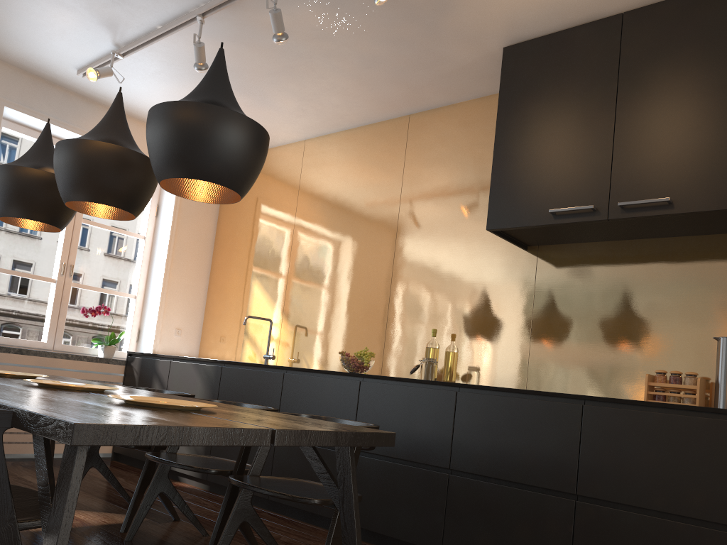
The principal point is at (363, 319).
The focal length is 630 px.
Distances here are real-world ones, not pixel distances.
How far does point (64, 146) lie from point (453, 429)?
6.92ft

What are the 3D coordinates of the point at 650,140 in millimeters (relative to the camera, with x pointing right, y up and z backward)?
(1327, 830, -2902)

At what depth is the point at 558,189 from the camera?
316cm

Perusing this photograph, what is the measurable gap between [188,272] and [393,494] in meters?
3.21

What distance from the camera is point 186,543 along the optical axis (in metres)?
2.94

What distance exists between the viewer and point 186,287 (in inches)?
220

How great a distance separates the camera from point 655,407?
2.52 metres

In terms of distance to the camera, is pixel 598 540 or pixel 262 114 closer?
pixel 598 540

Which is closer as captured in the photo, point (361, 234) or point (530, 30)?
point (530, 30)

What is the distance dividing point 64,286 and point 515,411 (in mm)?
3804

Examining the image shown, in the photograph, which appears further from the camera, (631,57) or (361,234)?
(361,234)

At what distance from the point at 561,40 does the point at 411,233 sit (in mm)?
1533

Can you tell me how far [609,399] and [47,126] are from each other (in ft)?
9.57

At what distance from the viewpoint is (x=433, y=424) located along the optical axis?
315 cm

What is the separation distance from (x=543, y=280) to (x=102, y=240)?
51549 millimetres

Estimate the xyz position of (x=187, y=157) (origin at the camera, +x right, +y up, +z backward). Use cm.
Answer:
(-55, 51, -198)

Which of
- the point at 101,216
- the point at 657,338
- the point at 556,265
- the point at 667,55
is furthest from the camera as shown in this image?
the point at 556,265

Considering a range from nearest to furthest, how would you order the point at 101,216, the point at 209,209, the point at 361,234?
1. the point at 101,216
2. the point at 361,234
3. the point at 209,209

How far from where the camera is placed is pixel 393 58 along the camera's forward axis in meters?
3.77

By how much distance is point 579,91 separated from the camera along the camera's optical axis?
10.4 feet

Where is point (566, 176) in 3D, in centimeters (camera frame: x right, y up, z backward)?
(102, 72, -314)

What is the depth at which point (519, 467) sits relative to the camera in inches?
111

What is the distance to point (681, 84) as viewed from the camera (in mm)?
2851
